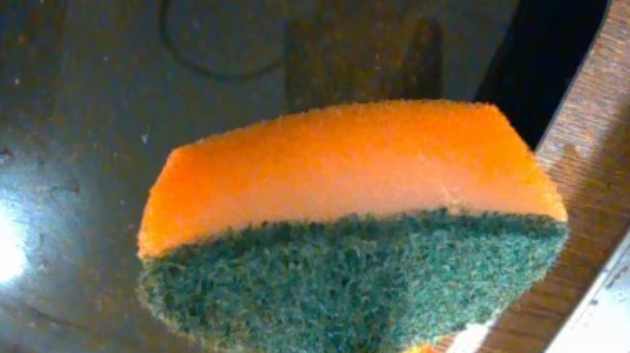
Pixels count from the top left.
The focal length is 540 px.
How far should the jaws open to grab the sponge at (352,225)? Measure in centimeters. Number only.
5.0

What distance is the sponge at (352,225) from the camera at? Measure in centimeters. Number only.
6.1

